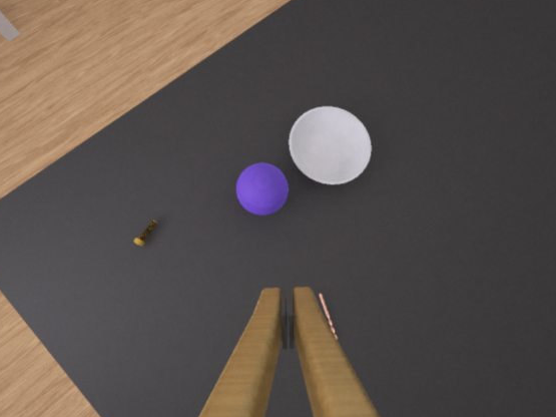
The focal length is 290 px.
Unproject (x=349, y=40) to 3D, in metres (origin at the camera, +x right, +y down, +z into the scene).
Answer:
(0.118, -0.274, 0.481)

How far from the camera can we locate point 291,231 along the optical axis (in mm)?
403

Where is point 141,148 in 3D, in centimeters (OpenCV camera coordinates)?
(-18.8, -8.2, 41.9)

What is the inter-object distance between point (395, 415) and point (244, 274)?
26.1cm

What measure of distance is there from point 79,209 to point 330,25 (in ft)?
1.534

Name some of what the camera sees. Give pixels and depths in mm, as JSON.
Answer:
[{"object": "ball", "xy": [261, 188], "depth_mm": 346}, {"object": "bolt", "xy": [145, 234], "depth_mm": 384}, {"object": "bowl", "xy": [330, 145], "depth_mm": 432}]

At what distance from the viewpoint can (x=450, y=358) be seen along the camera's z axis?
0.374 metres

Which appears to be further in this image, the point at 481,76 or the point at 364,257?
the point at 481,76

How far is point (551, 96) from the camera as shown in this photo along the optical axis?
48.0 cm

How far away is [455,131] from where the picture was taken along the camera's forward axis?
0.454 metres

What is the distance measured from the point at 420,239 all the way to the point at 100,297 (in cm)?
43.2

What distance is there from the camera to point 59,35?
3.952 feet

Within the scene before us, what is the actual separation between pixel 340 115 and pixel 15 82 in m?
1.328

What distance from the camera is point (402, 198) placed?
423 mm

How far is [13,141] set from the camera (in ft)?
3.591

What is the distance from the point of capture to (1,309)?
0.964 meters
